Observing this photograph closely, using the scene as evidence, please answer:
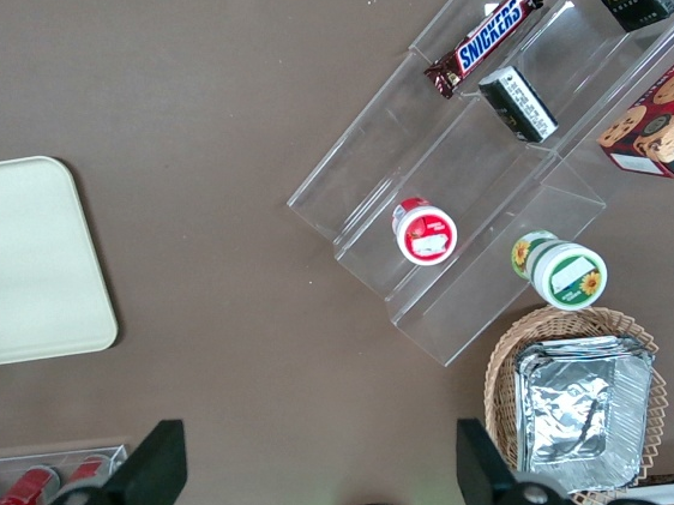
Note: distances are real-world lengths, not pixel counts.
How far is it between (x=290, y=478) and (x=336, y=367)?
0.624 ft

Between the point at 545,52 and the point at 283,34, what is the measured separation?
294 mm

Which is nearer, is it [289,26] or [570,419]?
[289,26]

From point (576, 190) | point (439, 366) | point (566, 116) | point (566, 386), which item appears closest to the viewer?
point (576, 190)

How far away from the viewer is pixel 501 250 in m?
0.53

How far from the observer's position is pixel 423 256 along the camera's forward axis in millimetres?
392

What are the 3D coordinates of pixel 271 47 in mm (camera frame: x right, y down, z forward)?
(-73, -230, 542)

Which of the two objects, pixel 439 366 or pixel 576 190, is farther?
pixel 439 366

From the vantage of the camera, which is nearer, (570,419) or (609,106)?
(609,106)

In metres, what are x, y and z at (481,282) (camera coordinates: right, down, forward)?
(0.164, 0.034, 0.534)

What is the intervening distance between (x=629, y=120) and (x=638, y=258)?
0.781ft

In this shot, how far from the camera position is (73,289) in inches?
24.23

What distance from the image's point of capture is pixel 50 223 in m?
0.59

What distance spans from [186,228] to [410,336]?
31.2 cm

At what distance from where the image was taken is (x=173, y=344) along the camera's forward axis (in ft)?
2.10

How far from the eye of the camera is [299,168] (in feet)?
1.90

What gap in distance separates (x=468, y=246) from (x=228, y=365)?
13.92 inches

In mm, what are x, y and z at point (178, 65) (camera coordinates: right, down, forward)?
(-178, -211, 548)

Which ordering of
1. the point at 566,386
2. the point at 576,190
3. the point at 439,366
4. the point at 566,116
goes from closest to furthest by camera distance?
the point at 576,190 → the point at 566,116 → the point at 566,386 → the point at 439,366

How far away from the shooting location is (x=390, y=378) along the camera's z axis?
0.65 m

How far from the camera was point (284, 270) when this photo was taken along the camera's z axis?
0.61 meters

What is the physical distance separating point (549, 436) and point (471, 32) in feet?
1.61

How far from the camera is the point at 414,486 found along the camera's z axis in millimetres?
703
